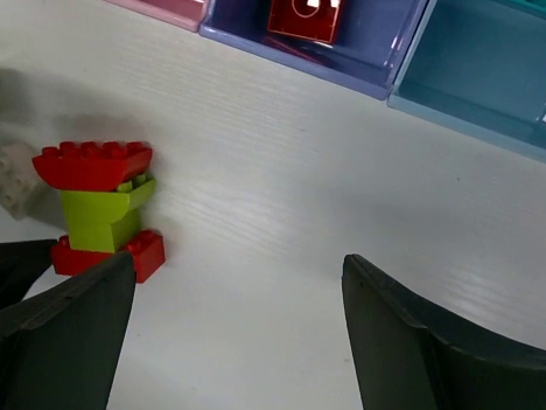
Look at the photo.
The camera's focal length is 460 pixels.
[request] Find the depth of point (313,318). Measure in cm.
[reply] Approximately 28.6cm.
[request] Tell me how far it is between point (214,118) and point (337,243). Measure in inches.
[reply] About 3.9in, straight-line.
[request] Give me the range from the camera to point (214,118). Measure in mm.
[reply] 259mm or so.
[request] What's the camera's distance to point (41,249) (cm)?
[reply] Somewhere near 27.4cm.
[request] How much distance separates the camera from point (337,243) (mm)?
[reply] About 265mm.
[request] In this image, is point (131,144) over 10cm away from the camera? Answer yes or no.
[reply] Yes
